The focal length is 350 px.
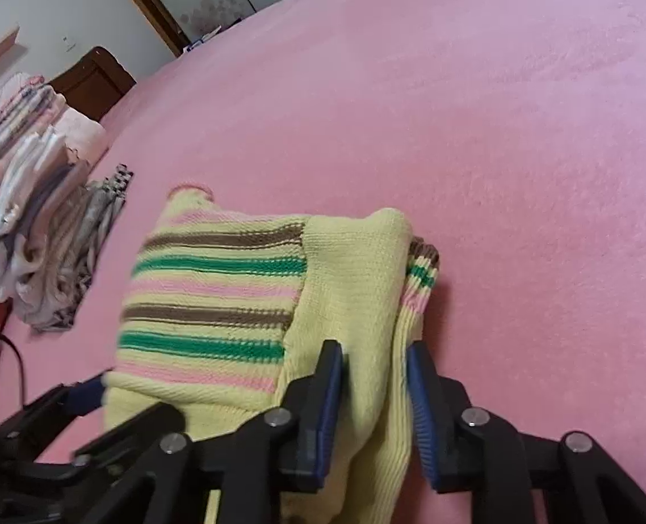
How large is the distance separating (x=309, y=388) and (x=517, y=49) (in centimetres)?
29.6

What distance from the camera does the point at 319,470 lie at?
0.216 ft

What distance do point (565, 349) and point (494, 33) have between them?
0.961 feet

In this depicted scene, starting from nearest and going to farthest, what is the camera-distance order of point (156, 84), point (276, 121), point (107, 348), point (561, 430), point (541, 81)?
point (561, 430) → point (541, 81) → point (107, 348) → point (276, 121) → point (156, 84)

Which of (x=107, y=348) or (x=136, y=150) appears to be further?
(x=136, y=150)

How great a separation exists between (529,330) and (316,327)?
0.085 meters

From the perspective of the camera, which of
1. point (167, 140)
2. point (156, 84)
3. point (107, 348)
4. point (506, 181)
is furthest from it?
point (156, 84)

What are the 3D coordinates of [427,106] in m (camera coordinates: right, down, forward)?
(0.073, -0.114, 0.227)

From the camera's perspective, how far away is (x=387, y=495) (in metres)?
0.099

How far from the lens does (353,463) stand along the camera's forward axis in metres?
0.110

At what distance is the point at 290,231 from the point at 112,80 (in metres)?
1.985

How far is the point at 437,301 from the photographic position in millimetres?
147

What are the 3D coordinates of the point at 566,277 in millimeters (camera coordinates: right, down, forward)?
(101, 7, 119)

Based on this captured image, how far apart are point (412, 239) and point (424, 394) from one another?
72 millimetres

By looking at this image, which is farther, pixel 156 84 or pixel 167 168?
pixel 156 84

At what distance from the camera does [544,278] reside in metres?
0.124

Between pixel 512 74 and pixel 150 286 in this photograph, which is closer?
pixel 150 286

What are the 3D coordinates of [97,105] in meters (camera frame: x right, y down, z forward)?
(-1.218, -0.796, 1.402)

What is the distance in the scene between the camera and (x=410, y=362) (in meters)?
0.104

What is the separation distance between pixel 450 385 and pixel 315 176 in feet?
0.616

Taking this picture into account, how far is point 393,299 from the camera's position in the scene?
12.5 cm

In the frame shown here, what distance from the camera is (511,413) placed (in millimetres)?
107

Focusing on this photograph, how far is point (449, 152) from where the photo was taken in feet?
0.624
